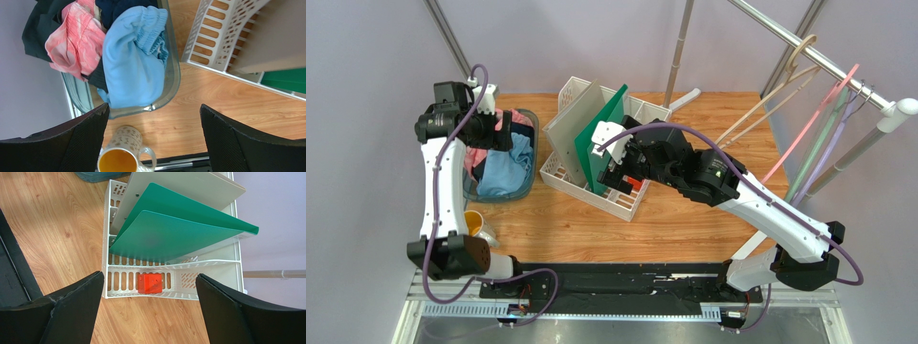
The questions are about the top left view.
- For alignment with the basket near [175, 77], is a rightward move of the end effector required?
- yes
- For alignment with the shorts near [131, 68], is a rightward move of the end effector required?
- no
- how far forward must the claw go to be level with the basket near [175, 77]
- It's 15.1 cm.
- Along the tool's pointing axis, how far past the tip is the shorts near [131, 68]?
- 11.1 cm more.
